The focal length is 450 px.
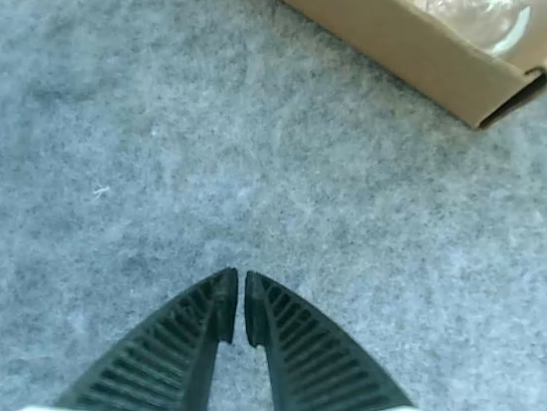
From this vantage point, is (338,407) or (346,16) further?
(346,16)

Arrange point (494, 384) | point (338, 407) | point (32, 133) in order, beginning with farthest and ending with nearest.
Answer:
point (32, 133) > point (494, 384) > point (338, 407)

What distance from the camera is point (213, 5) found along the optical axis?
0.525 ft

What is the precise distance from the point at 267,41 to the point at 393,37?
0.046 metres

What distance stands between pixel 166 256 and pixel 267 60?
0.075 m

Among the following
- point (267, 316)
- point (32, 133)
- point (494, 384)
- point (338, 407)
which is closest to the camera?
point (338, 407)

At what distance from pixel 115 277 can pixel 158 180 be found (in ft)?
0.114

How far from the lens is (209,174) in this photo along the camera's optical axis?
150mm

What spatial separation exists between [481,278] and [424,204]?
0.028 meters

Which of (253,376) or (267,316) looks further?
(253,376)

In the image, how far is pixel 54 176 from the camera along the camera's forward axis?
0.154 m

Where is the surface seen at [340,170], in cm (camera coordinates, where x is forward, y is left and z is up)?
(14.8, -2.2, 1.2)

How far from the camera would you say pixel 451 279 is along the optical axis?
0.457 feet

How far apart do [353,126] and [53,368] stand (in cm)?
12.4

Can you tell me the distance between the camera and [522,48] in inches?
5.44

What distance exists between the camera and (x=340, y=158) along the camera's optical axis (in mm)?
148

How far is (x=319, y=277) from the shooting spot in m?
0.142

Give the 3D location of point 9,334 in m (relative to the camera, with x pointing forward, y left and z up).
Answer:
(0.146, 0.085, -0.041)

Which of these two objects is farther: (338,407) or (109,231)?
(109,231)

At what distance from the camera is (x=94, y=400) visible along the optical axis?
8.3 centimetres

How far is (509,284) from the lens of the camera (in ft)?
0.452

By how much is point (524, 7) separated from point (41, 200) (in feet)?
0.569

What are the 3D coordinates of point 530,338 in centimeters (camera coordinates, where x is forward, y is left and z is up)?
(13.5, -7.6, -4.0)
